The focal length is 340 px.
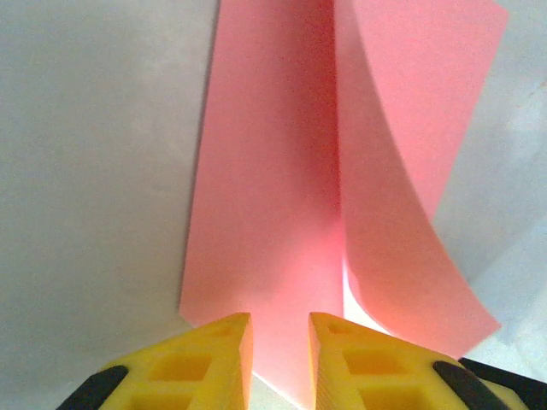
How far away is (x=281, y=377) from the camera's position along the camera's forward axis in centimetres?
12.1

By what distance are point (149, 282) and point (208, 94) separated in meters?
0.048

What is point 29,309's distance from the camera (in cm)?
7.2

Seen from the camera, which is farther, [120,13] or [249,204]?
[249,204]

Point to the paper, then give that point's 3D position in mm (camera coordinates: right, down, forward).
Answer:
(265, 213), at (-2, 3, 93)

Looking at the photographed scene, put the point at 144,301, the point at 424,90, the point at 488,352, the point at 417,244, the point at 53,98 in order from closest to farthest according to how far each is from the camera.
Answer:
the point at 53,98
the point at 144,301
the point at 424,90
the point at 417,244
the point at 488,352

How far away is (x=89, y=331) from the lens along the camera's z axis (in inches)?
3.17

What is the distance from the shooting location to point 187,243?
0.085 meters

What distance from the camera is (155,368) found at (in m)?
0.065

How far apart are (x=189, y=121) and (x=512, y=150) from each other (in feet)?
0.491

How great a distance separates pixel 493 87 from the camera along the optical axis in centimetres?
12.8

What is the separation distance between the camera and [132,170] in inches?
2.87

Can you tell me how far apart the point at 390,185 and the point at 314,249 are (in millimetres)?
35

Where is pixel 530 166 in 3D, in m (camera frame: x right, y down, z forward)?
(0.128, -0.019, 0.166)

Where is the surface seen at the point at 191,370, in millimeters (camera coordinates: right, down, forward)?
(-18, 36, 72)

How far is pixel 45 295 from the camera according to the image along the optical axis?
73mm

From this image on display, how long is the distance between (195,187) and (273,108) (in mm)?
28

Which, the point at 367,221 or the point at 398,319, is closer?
the point at 367,221
